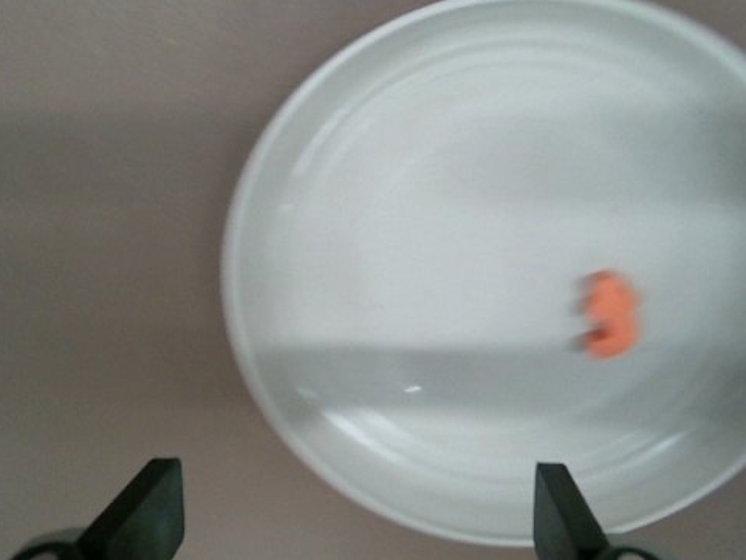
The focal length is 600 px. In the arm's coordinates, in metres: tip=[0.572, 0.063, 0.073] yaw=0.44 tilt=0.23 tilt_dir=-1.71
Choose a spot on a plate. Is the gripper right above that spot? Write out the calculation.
Plate: pixel (517, 143)
Where the gripper would land: (396, 357)
Offset right in the image ≈ 0.042 m
Offset up in the image ≈ 0.082 m
Image right, in the arm's axes = (cos(yaw), sin(yaw)) = (cos(0.44), sin(0.44)) = (0.905, 0.426)
Image up, in the arm's axes = (-sin(yaw), cos(yaw)) = (-0.426, 0.905)
Move = offset right × image right + offset up × image up = 0.042 × (0.905, 0.426) + 0.082 × (-0.426, 0.905) = (0.003, 0.092) m
Target = tip + move = (0.572, 0.063) + (0.003, 0.092) = (0.575, 0.155) m
Distance to move = √(0.003² + 0.092²) = 0.092 m
Lined up (within 0.02 m)? 0.092 ≥ 0.02, so no
